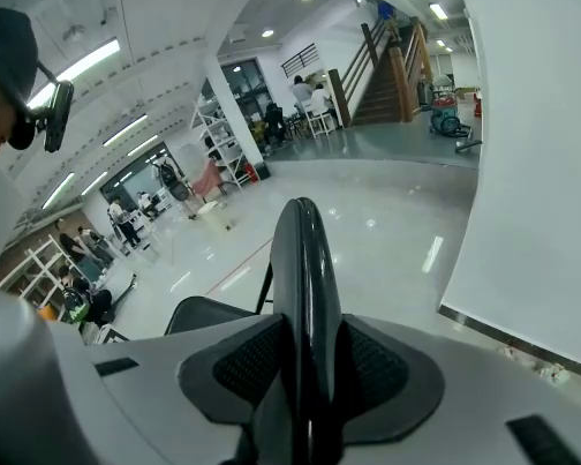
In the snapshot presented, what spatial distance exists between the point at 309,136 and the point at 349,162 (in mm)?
2777

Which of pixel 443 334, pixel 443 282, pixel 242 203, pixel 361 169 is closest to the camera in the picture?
pixel 443 334

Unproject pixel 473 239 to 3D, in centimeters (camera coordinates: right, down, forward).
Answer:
(100.1, 4.4, 66.3)

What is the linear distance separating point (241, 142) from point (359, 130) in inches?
91.44

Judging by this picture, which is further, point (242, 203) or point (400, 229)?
point (242, 203)

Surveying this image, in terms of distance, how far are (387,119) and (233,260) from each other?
351.5cm

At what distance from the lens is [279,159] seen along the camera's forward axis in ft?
10.220

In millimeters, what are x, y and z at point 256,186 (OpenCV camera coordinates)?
(-677, -902, 3378)

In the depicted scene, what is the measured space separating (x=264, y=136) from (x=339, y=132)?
8.086 feet

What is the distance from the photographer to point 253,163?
3.558m

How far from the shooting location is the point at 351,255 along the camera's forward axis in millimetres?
1155

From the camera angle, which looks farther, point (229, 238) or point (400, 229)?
point (229, 238)

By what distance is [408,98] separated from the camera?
2.063m

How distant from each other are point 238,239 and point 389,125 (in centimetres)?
307.5

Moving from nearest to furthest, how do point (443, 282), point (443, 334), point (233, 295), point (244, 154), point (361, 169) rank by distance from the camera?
point (443, 334) → point (443, 282) → point (233, 295) → point (361, 169) → point (244, 154)

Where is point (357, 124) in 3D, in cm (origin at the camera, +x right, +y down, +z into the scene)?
(140.9, -236.1, 322.7)

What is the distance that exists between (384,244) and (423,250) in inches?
10.47

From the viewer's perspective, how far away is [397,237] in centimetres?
108.5

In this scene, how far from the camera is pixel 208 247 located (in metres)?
2.184

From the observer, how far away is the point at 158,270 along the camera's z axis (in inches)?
93.10

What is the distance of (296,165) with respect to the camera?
2.650m

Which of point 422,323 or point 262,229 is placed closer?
point 422,323

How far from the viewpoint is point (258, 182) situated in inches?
137.69
